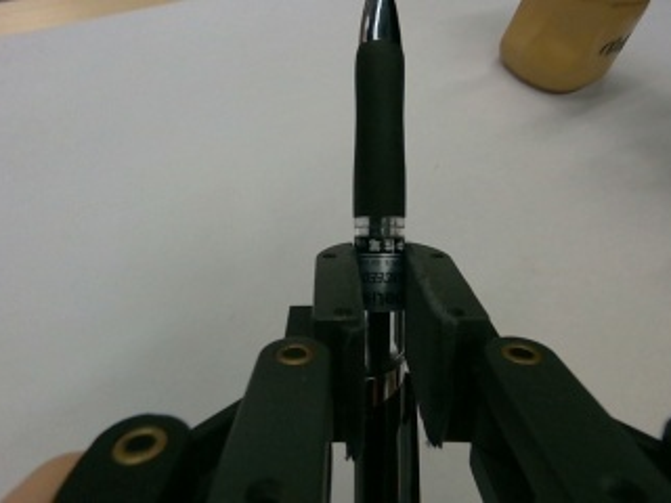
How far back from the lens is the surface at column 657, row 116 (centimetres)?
29.4 cm

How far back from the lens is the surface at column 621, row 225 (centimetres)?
23.3 cm

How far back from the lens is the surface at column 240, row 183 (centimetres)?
23.0 cm

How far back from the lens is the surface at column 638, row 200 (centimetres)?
24.6 cm

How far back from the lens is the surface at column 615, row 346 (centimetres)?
19.1 cm

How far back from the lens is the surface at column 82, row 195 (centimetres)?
21.8 cm

